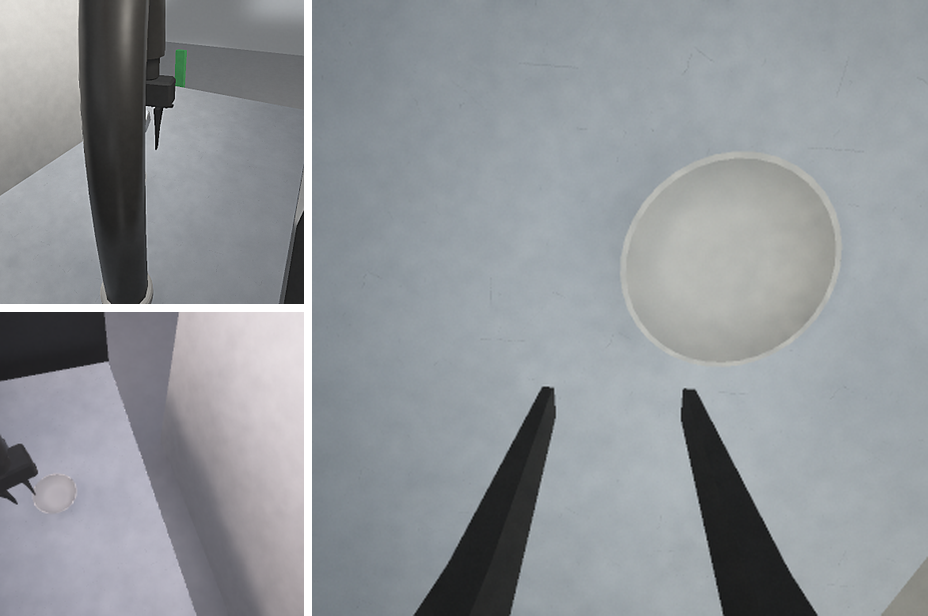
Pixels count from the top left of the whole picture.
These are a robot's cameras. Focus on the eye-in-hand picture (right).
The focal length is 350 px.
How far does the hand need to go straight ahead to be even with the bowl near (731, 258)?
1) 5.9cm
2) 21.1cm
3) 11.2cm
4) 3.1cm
3)
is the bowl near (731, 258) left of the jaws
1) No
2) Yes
1)
